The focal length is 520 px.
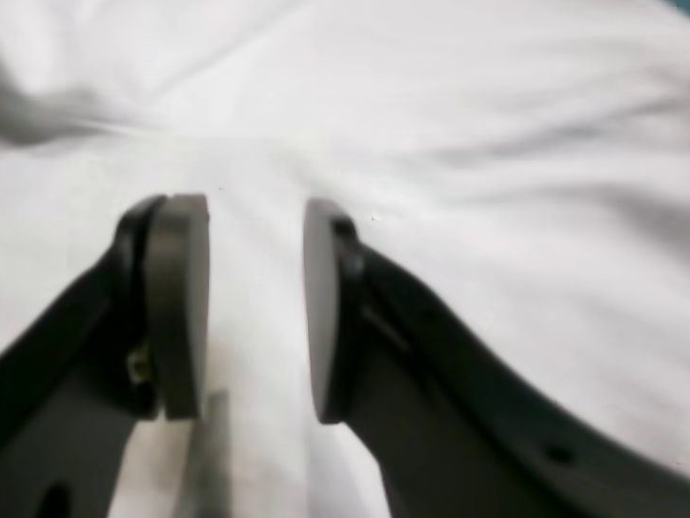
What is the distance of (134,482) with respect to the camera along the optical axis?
15.3cm

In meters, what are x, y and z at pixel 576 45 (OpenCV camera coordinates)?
(0.079, -0.075, 0.200)

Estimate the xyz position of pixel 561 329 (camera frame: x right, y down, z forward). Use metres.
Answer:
(0.060, 0.020, 0.163)

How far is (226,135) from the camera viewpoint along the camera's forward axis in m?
0.19

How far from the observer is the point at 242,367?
6.52 inches

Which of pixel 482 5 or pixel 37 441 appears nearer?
pixel 37 441

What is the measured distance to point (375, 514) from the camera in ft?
0.49

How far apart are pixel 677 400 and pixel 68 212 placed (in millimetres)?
206

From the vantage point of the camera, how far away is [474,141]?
0.618 ft

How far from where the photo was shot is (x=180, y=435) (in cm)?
15.8

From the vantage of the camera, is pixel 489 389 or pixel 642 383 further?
pixel 642 383

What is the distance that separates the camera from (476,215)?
17.7cm

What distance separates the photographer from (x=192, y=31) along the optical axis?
202mm

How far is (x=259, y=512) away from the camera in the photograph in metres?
0.15

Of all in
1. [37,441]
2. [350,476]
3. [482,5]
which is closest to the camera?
[37,441]

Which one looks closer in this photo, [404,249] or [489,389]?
[489,389]

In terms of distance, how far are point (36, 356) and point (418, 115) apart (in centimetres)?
15.8

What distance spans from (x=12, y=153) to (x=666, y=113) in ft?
0.80

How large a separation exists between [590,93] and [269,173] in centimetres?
11.1

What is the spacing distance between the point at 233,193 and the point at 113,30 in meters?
0.09

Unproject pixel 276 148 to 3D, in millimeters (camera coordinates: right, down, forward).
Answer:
(-25, -40, 187)

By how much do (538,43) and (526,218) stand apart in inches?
2.76

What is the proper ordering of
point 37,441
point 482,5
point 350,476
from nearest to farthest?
point 37,441
point 350,476
point 482,5
